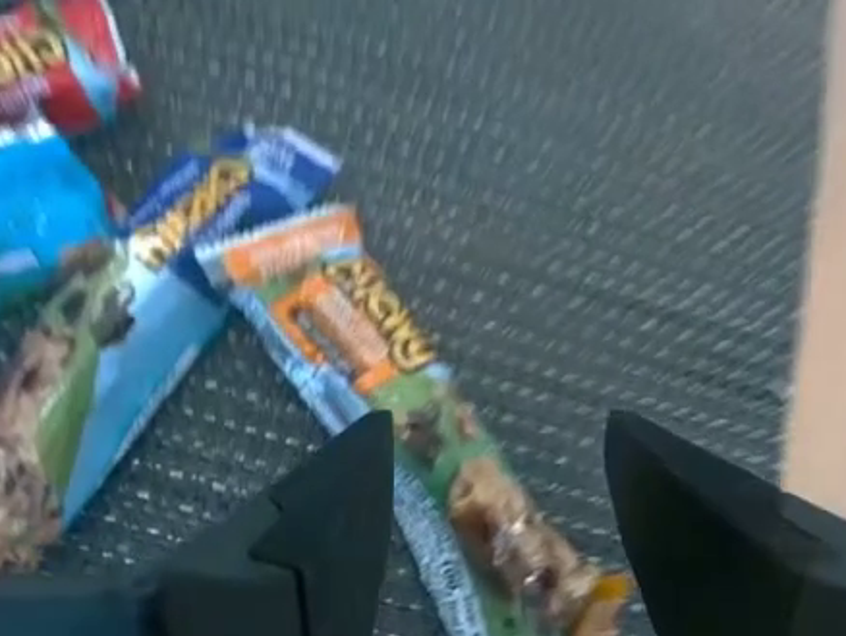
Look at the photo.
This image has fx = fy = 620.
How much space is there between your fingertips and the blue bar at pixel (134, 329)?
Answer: 0.083 meters.
